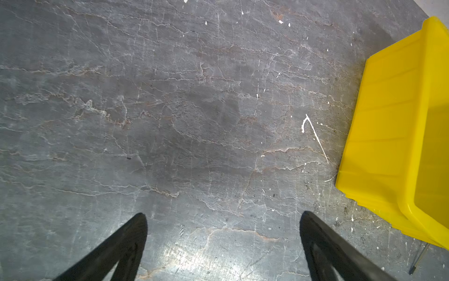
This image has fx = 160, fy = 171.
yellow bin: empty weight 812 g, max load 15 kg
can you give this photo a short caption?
a gripper's dark fingers over a scuffed grey floor, with a yellow plastic bin off to the right.
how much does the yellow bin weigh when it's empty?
it weighs 812 g empty.
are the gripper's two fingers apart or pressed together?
they're apart, with a wide gap between them.
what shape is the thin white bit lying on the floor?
it's a thin, mostly straight strip with a small hook at one end.
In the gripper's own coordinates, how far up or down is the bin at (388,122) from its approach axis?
1.8 centimeters up
